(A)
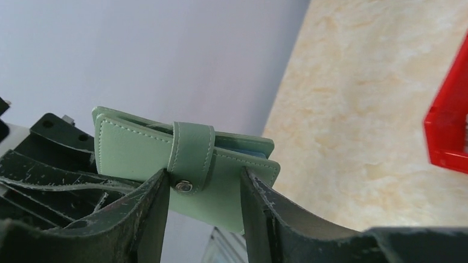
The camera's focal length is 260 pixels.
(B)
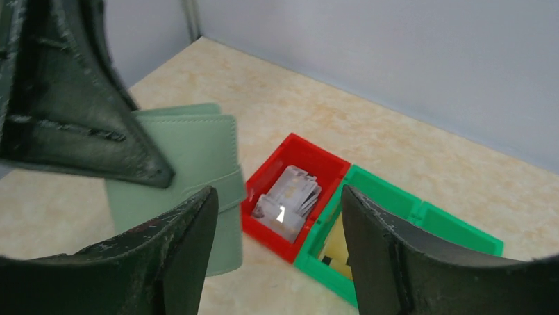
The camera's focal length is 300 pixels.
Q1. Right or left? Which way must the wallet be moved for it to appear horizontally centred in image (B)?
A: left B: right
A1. B: right

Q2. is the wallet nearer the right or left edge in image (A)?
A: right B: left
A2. B: left

